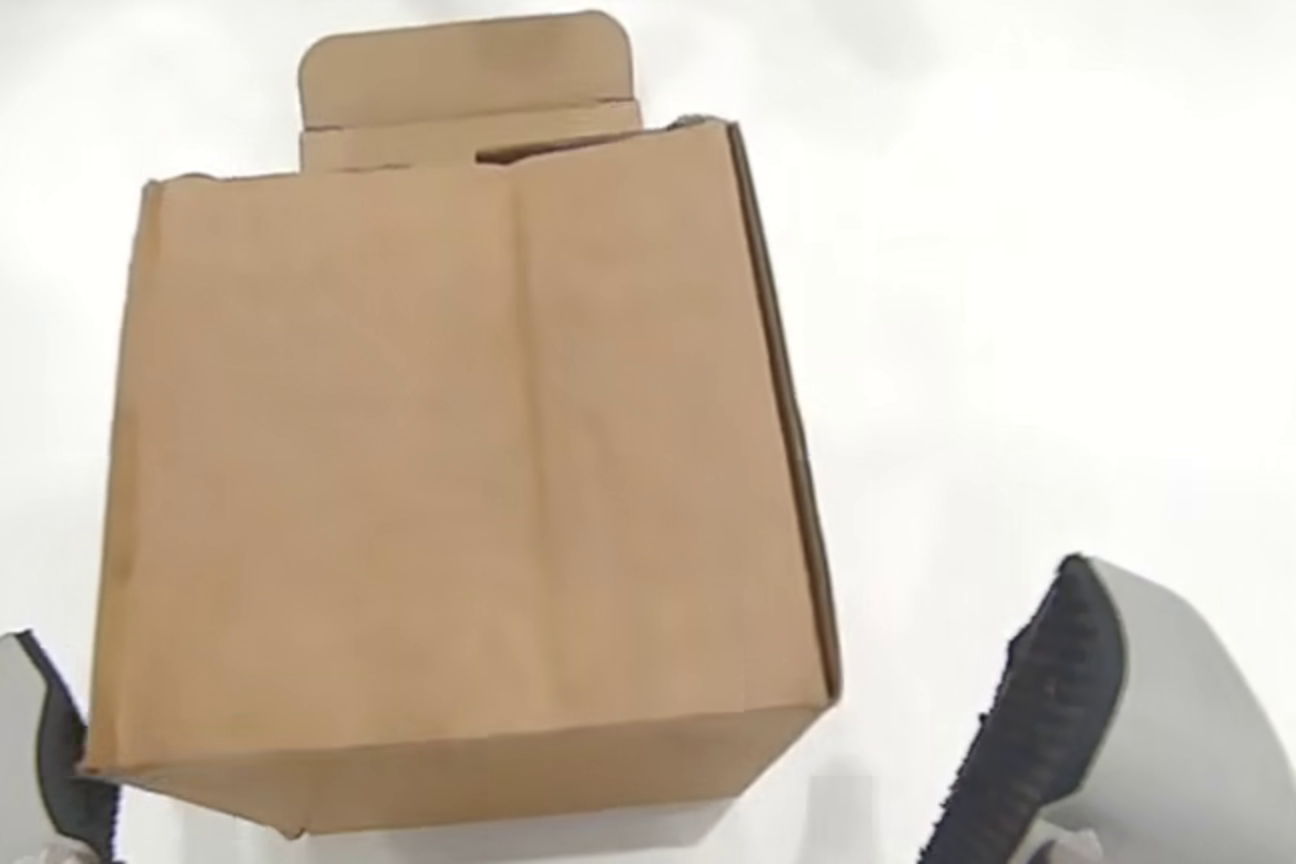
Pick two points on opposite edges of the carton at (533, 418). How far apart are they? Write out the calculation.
Actual size ≈ 7.8 cm
Opposite edges: (110, 451), (794, 398)
Apparent size = √((794 - 110)² + (451 - 398)²) = 686 px
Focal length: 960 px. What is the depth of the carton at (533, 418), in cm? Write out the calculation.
Distance = focal length · actual size / apparent size = 960 · 7.8 / 686 = 10.9 cm
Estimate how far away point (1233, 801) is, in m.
0.078
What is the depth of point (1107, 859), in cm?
7.7
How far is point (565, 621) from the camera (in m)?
0.098
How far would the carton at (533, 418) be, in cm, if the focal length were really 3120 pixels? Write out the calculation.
Distance = focal length · actual size / apparent size = 3120 · 7.8 / 686 = 35.5 cm
